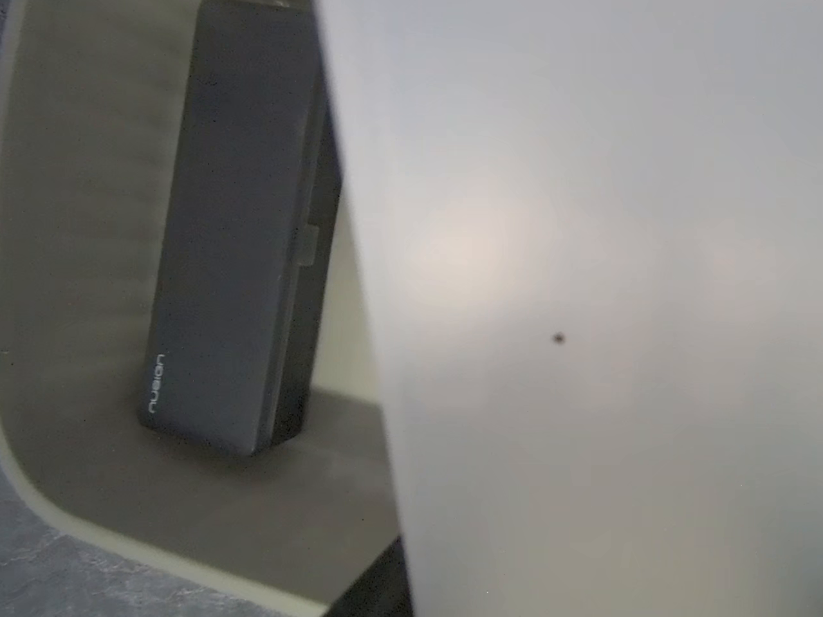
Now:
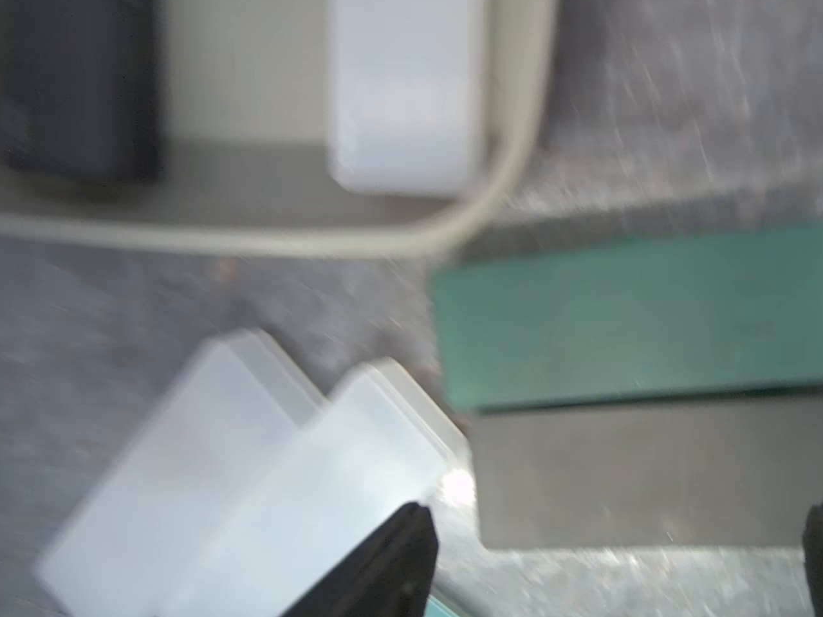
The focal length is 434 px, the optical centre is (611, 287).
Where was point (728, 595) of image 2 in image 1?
out of view
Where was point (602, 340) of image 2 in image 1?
out of view
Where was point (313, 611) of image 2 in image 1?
on the gripper
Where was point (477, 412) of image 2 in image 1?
out of view
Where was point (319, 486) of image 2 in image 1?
out of view
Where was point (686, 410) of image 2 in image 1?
out of view
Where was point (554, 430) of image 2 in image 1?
out of view
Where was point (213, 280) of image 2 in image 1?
hidden
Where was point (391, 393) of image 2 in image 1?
out of view
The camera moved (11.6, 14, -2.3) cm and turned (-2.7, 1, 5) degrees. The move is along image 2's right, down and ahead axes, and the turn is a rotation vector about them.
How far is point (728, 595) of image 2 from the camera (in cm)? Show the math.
Match in image 1: out of view, so can't triangulate
Depth by eye: about 23.0 cm
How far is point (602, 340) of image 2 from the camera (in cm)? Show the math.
Match in image 1: out of view, so can't triangulate
Depth by eye: about 19.8 cm
